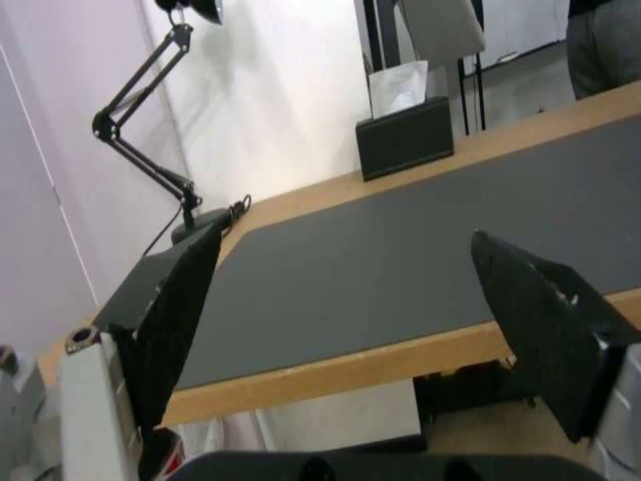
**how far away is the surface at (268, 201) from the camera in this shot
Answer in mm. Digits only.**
856

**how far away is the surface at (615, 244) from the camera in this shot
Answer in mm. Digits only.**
277

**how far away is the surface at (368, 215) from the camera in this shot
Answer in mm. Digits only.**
526

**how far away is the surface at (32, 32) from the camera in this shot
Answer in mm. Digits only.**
843

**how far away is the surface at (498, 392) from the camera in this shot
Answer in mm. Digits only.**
1186

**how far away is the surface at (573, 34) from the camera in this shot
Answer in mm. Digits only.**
1048

